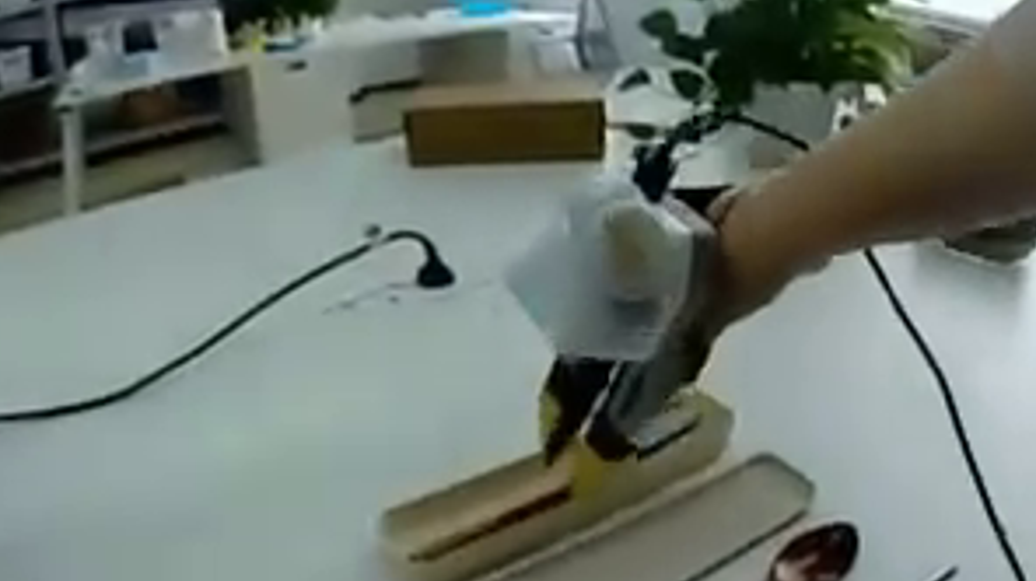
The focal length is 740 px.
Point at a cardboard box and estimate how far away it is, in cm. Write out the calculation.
Position in the image: (516, 120)
Edges: (404, 126), (603, 117)
Size in pixels = sqrt((603 - 404)^2 + (126 - 117)^2) = 199 px
Physical size ≈ 29.9 cm
Distance from the camera = focal length * physical size / size in pixels = 740 * 29.9 / 199 = 111.2 cm
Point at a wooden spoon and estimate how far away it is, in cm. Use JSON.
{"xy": [817, 558], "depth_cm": 34.7}
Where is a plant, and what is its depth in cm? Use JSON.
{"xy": [803, 12], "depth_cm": 88.7}
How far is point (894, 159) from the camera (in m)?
0.247
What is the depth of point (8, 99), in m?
4.837
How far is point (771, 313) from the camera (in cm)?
61.3
